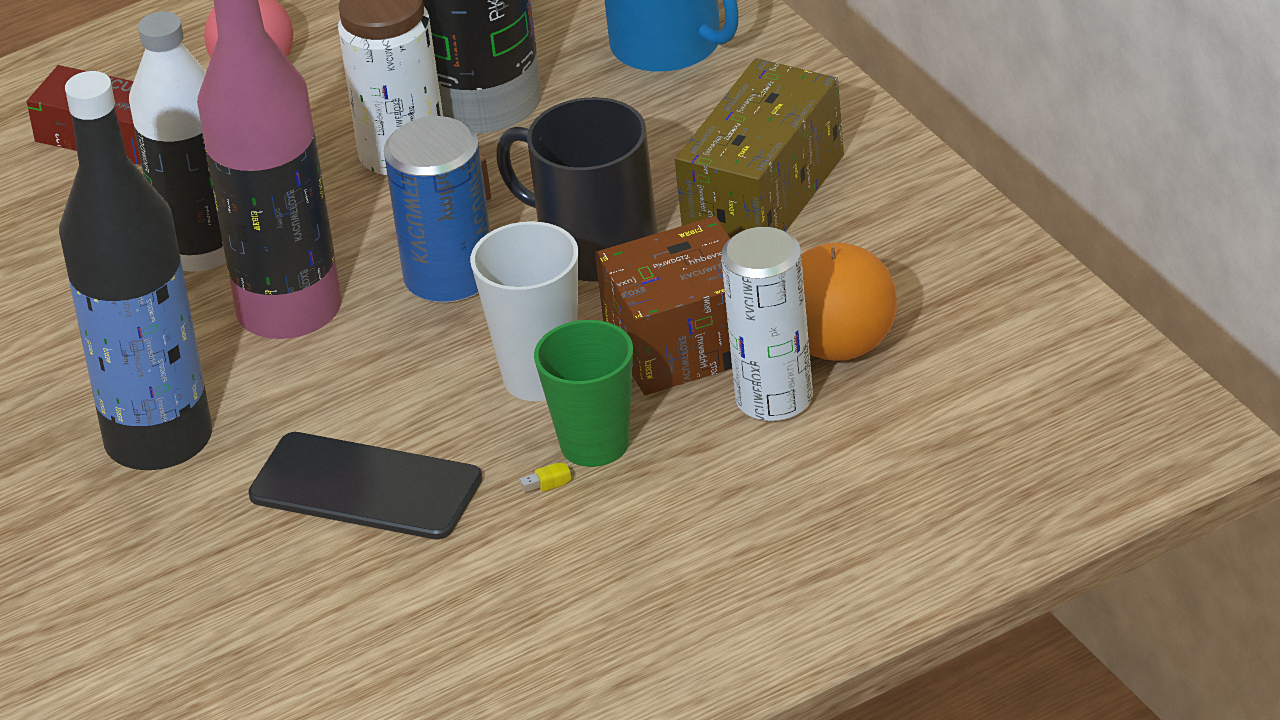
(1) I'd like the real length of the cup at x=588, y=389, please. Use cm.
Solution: 10 centimetres
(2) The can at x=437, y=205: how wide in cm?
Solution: 6 centimetres
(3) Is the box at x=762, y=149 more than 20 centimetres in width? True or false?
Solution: false
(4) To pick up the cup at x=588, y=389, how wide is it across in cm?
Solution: 6 centimetres
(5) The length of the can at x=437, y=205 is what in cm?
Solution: 13 centimetres
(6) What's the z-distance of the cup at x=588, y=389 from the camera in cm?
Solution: 325 centimetres
